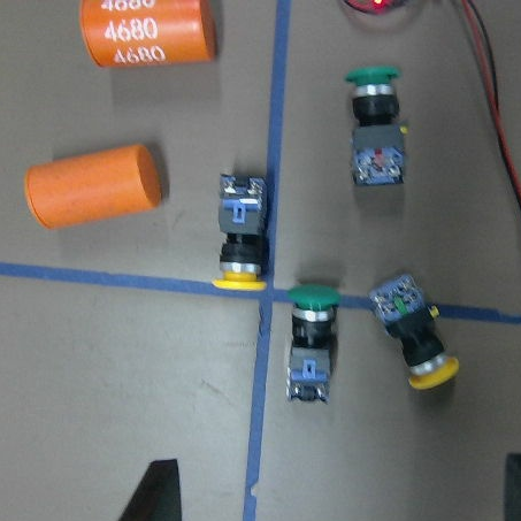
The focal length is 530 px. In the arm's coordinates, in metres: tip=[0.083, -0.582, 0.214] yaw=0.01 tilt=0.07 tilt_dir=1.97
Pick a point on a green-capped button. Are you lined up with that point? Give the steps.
Green-capped button: pixel (309, 298)
Spot straight below the gripper: (324, 343)
Offset right in the picture ≈ -0.010 m
Offset up in the picture ≈ 0.033 m
Picture right, in the arm's axes = (cos(yaw), sin(yaw)) = (cos(0.01), sin(0.01)) = (1.000, 0.010)
Picture up, in the arm's axes = (-sin(yaw), cos(yaw)) = (-0.010, 1.000)
Move = offset right * picture right + offset up * picture up = -0.010 * (1.000, 0.010) + 0.033 * (-0.010, 1.000) = (-0.010, 0.033) m
Target = tip + move = (0.083, -0.582) + (-0.010, 0.033) = (0.073, -0.549) m
Distance to move = sqrt((-0.010)^2 + 0.033^2) = 0.034 m
Lined up (within 0.02 m)? 0.034 >= 0.02, so no
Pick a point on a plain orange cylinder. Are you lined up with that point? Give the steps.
Plain orange cylinder: pixel (113, 183)
Spot straight below the gripper: (324, 343)
Offset right in the picture ≈ -0.141 m
Offset up in the picture ≈ 0.115 m
Picture right, in the arm's axes = (cos(yaw), sin(yaw)) = (cos(0.01), sin(0.01)) = (1.000, 0.010)
Picture up, in the arm's axes = (-sin(yaw), cos(yaw)) = (-0.010, 1.000)
Move = offset right * picture right + offset up * picture up = -0.141 * (1.000, 0.010) + 0.115 * (-0.010, 1.000) = (-0.142, 0.114) m
Target = tip + move = (0.083, -0.582) + (-0.142, 0.114) = (-0.059, -0.468) m
Distance to move = sqrt((-0.142)^2 + 0.114^2) = 0.182 m
Lined up (within 0.02 m)? 0.182 >= 0.02, so no
